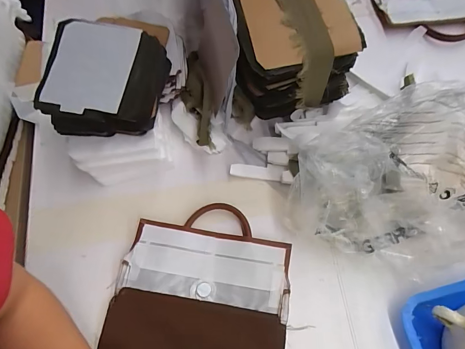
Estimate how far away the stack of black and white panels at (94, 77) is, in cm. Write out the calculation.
Endpoints: (41, 77), (169, 77)
Real span ≈ 18.1 cm
Span in the image = 169 - 41 = 128 px
Focal length ≈ 320 px
Depth = focal length · real span / span in the image = 320 · 18.1 / 128 = 45.2 cm
